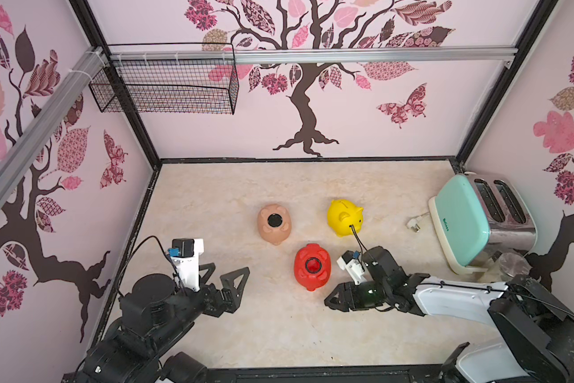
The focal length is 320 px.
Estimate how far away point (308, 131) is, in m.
1.197
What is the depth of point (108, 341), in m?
0.466
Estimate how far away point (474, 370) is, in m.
0.612
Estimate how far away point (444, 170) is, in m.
1.217
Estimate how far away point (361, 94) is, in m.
1.079
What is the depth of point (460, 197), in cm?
91.0
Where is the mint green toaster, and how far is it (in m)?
(478, 219), 0.851 m
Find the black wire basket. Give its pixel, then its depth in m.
(132, 88), 1.227 m
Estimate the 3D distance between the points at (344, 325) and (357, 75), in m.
0.749
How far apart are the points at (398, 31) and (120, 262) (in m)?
1.086
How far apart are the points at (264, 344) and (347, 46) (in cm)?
85.7
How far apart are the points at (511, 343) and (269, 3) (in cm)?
89.3
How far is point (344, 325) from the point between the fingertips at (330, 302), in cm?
7.2
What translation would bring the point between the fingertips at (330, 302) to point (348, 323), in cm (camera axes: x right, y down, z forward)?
4.9, 5.6, 0.5
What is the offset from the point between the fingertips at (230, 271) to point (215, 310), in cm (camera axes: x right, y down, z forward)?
-0.6, 4.3, -9.9
